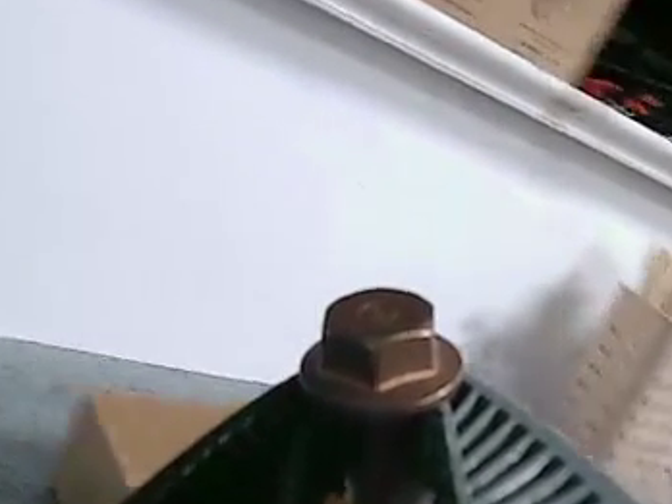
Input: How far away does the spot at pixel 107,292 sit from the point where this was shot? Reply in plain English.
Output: The depth is 52.7 cm.
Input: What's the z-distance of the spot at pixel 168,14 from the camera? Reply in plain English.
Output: Somewhere near 46.5 cm.
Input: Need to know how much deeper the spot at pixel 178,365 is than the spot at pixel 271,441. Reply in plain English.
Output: By about 46.0 cm.
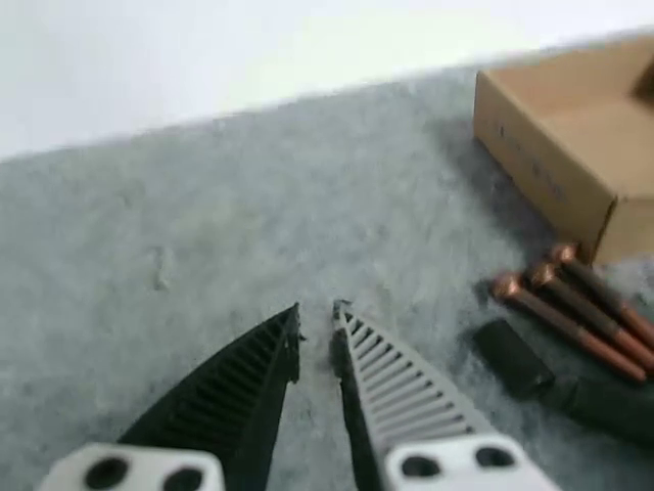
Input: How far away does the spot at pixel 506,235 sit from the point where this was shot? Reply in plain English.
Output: The depth is 27.7 cm.
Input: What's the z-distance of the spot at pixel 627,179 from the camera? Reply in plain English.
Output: Somewhere near 29.4 cm.
